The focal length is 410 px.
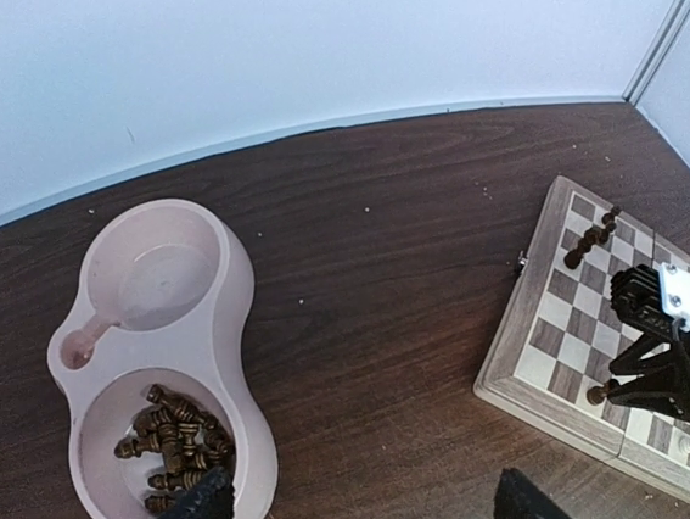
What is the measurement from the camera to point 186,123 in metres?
0.445

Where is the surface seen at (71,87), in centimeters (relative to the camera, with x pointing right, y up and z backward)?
(-29.1, 18.5, -34.5)

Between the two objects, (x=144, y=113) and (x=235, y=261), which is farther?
(x=144, y=113)

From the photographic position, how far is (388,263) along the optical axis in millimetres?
385

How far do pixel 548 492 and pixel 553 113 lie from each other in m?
0.531

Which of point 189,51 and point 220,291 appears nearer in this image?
point 220,291

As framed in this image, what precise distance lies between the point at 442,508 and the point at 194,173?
1.361 feet

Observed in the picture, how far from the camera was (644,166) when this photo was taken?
51.5 cm

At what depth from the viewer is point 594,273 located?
1.193 ft

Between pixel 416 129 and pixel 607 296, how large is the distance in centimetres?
30.2

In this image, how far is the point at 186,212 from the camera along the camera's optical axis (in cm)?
34.7

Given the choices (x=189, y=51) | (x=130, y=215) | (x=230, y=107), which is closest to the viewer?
(x=130, y=215)

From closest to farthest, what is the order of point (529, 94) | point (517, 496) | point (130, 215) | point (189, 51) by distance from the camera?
point (517, 496) < point (130, 215) < point (189, 51) < point (529, 94)

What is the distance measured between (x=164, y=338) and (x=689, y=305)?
1.155ft

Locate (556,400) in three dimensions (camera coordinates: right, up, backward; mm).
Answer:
(174, -114, -292)

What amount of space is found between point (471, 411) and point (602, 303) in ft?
0.567

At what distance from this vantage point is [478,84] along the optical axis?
0.544m

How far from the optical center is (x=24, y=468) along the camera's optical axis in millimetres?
251

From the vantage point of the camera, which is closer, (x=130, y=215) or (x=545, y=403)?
(x=545, y=403)

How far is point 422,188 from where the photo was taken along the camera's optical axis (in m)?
0.442

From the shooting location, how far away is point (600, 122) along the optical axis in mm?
564

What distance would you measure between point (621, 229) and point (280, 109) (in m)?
0.432

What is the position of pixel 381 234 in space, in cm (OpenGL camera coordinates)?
(3.6, 2.5, -40.4)
